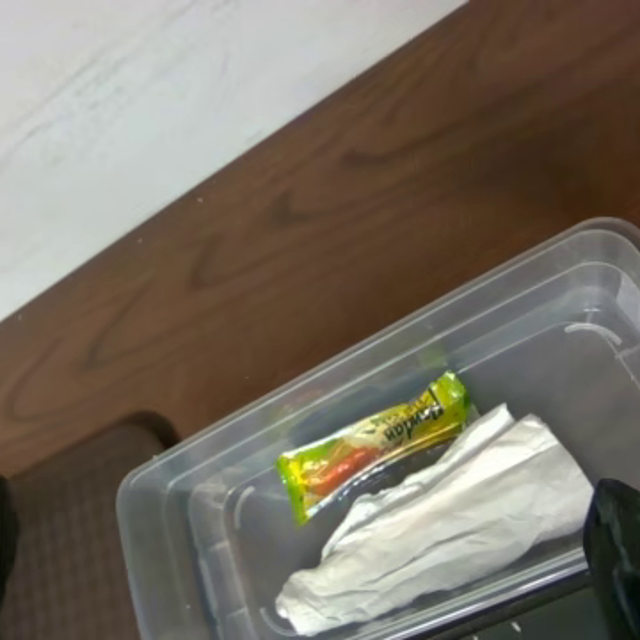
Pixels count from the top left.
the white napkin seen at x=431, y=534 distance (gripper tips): 0.264 m
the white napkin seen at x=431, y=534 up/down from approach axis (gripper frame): 0.179 m down
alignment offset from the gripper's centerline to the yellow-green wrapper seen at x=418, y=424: 0.075 m to the right, 0.135 m down
